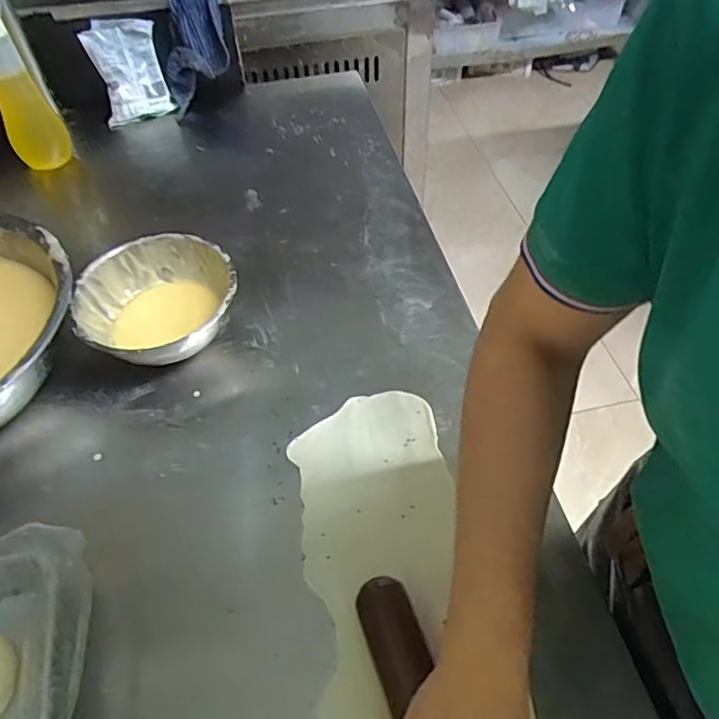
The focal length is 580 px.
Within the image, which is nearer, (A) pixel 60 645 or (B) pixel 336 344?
(A) pixel 60 645

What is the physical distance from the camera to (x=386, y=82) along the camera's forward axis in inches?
42.84

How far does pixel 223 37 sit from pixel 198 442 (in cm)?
70.2

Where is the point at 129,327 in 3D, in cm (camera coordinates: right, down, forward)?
(-25.1, -3.5, 62.8)

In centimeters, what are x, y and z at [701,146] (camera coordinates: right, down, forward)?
(13.1, -8.1, 22.0)

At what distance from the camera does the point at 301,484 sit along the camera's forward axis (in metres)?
0.52

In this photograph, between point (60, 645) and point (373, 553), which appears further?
point (373, 553)

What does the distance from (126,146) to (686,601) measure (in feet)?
3.12

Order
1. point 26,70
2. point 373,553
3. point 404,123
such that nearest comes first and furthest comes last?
point 373,553, point 26,70, point 404,123

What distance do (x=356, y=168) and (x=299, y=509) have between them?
51.1 cm

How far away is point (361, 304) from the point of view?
0.66 m

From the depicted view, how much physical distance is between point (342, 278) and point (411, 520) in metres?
0.31

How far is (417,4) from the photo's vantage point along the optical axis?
1030 millimetres

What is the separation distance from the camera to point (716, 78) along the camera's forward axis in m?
0.21

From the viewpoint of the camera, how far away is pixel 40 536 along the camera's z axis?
1.458 ft

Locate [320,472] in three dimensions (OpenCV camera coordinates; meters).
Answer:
(-0.036, 0.104, 0.531)

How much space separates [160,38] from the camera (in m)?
0.89

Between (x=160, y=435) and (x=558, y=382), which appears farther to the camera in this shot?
(x=160, y=435)

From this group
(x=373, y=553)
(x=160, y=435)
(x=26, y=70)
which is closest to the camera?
(x=373, y=553)

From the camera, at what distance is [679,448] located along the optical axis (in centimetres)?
26.7

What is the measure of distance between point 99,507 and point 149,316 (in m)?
0.22

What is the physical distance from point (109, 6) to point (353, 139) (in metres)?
0.41

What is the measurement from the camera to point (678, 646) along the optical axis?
29.5 cm
